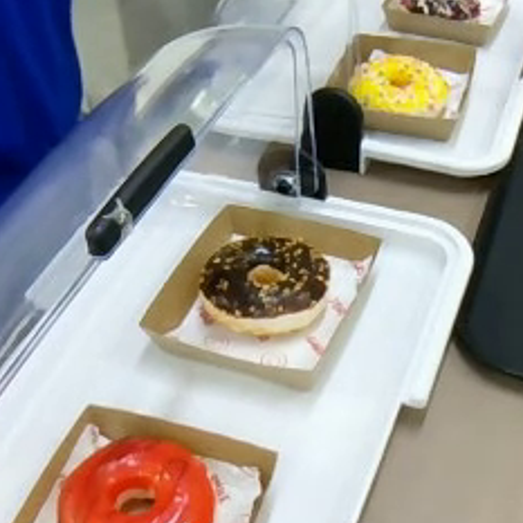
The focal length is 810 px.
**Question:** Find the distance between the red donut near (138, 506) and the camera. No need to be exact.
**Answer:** 46 cm

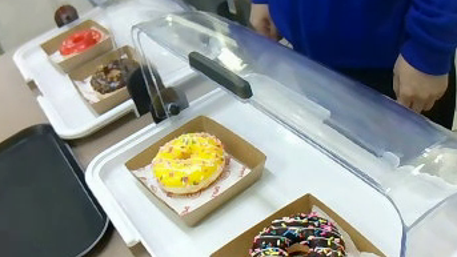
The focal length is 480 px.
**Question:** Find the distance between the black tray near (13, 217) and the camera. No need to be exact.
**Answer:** 64 cm

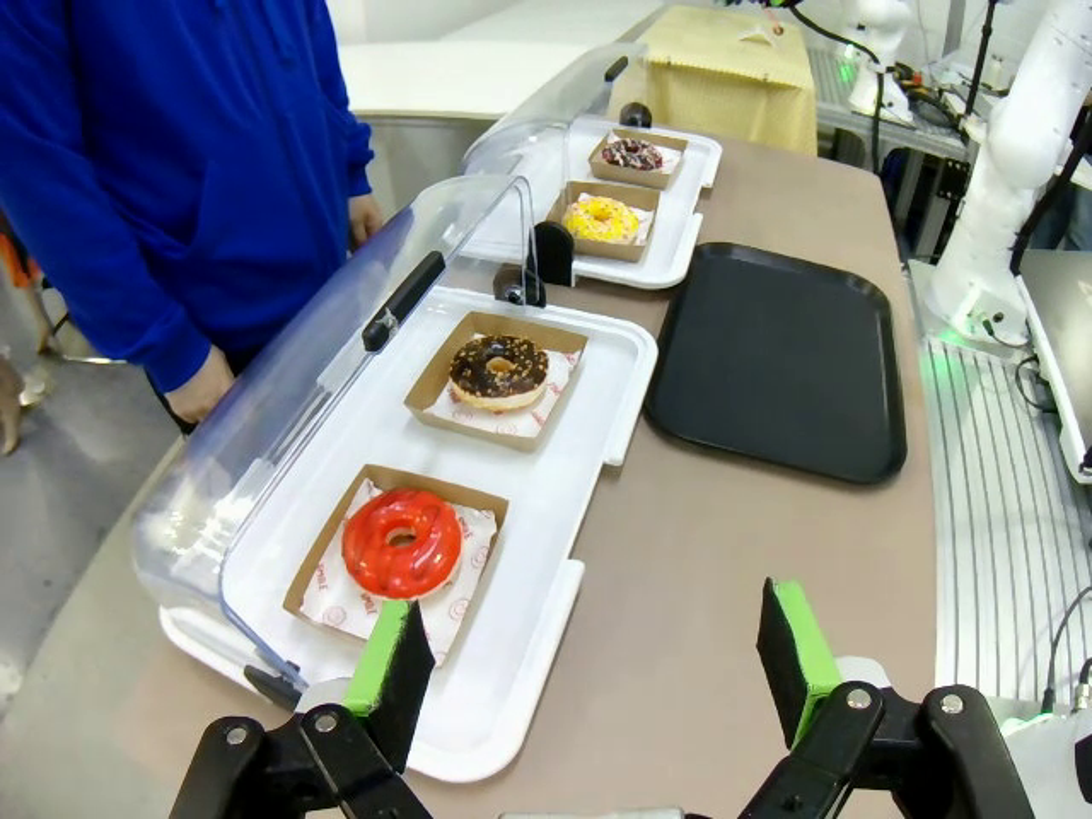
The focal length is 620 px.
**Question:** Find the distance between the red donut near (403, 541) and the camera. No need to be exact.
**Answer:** 46 cm

